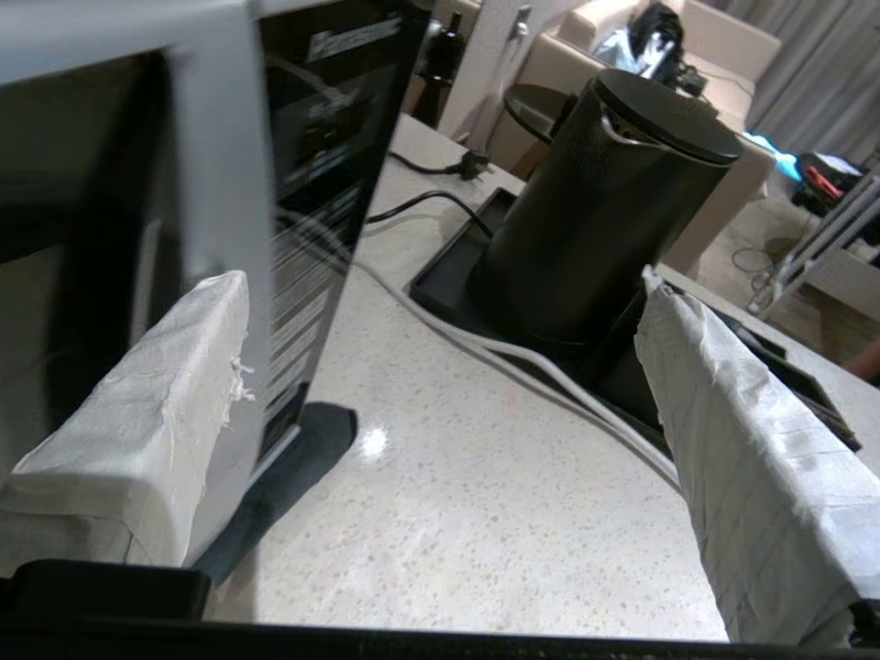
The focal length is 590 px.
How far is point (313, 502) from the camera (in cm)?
34.2
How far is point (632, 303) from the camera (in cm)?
46.4
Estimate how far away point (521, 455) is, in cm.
40.8
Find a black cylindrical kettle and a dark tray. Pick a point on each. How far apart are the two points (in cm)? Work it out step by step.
Black cylindrical kettle: at (603, 203), depth ≈ 42.4 cm
Dark tray: at (456, 276), depth ≈ 53.7 cm
Offset in the image plane ≈ 10.2 cm
Depth offset = 53.7 - 42.4 = 11.3 cm
Total distance = √(offset in the image plane² + depth offset²) = √(10.2² + 11.3²) = 15.2 cm
